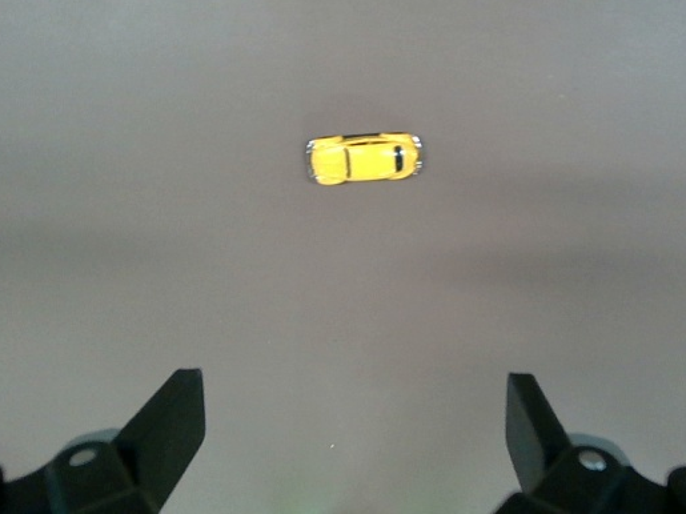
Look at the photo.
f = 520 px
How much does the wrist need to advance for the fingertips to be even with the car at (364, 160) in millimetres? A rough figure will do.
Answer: 342 mm.
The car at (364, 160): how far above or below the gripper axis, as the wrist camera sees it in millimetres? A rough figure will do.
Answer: Up by 55 mm.
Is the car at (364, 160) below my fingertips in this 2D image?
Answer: No.
